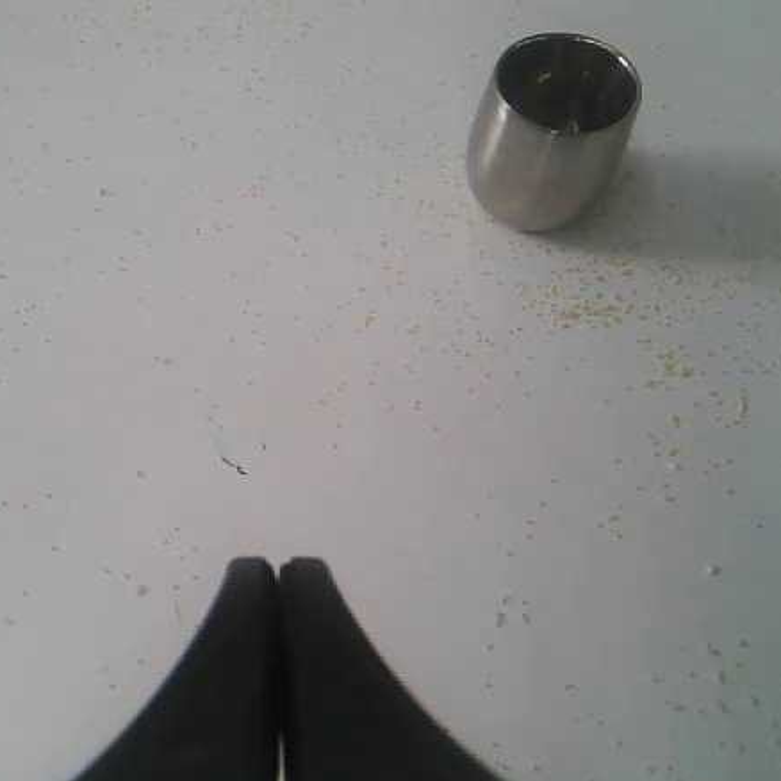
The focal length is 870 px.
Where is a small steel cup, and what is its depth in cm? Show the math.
Position in the image: (541, 84)
Edges: (480, 102), (618, 159)
Apparent span = sqrt((618 - 480)^2 + (159 - 102)^2) = 149 px
True span ≈ 6.9 cm
Depth = focal length * true span / apparent span = 870 * 6.9 / 149 = 40.3 cm
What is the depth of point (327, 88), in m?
0.52
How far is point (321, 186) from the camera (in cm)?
48.0
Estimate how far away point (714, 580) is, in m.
0.37
